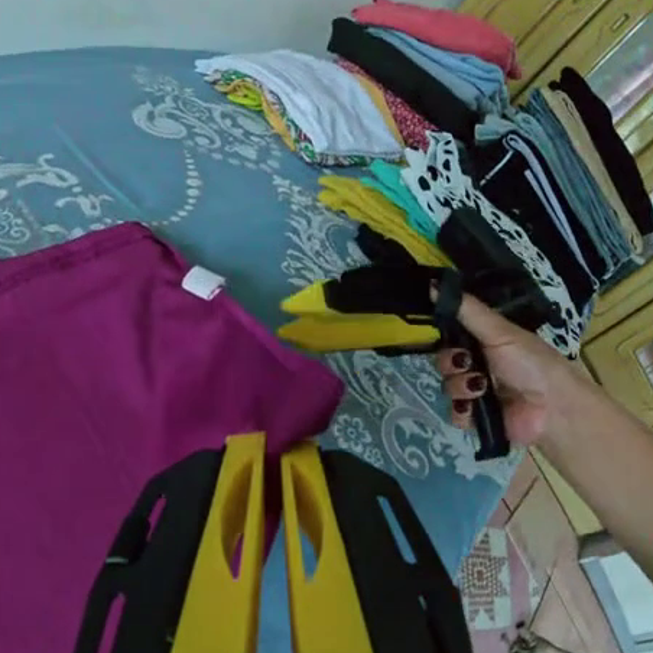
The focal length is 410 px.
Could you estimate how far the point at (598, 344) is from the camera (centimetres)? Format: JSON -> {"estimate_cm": 140.9}
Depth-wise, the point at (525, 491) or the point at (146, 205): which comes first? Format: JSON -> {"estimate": "point at (146, 205)"}
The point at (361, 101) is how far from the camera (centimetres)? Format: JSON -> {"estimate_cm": 87.0}
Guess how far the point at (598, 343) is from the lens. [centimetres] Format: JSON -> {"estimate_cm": 141.0}
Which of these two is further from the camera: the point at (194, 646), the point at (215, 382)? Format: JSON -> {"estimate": "point at (215, 382)"}
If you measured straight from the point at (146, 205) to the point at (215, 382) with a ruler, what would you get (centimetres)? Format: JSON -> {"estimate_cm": 25.0}
